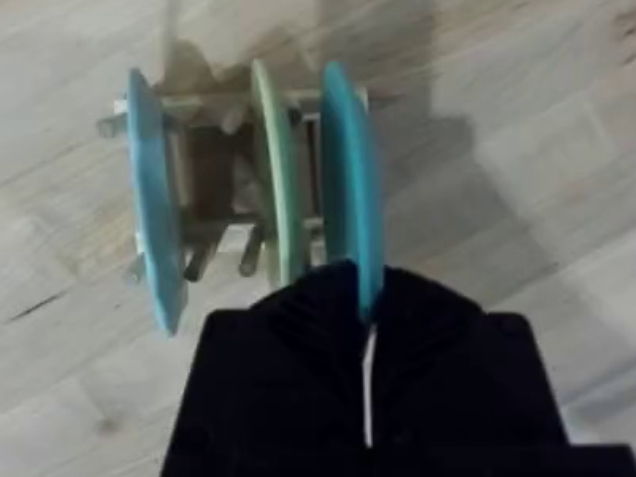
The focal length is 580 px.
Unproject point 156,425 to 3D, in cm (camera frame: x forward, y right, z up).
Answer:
(36.3, -9.8, -11.4)

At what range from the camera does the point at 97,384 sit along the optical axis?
1.162 feet

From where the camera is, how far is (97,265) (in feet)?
1.096

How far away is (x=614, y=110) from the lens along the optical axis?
0.315 meters

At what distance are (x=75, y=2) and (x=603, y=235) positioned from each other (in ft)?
1.033

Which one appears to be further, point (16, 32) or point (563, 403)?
point (563, 403)

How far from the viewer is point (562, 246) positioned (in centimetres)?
33.6

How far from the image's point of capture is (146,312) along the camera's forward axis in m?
0.342

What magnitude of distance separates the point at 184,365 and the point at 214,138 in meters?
0.137

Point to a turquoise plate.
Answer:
(343, 183)

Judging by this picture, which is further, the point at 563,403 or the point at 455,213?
the point at 563,403

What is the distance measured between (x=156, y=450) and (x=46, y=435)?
0.212 ft

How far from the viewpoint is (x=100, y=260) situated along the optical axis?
0.333m

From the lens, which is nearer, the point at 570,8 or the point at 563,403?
the point at 570,8

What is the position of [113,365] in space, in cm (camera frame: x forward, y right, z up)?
(35.1, -11.9, -7.5)

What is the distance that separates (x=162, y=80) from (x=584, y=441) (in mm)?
344

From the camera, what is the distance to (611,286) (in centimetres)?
34.4

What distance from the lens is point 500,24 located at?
0.991ft

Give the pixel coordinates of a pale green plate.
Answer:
(272, 175)
